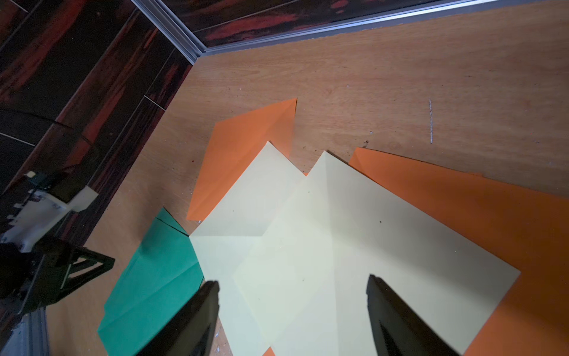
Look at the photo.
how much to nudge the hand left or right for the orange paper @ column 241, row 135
left: 8.5 cm

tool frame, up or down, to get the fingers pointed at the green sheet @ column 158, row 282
down

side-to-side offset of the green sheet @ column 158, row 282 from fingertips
left: 20.7 cm

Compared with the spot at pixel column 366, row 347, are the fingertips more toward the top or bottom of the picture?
top

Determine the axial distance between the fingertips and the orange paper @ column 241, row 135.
28.6 cm

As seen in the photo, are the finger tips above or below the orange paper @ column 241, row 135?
below

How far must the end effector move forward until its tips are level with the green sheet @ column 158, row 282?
14.8 cm

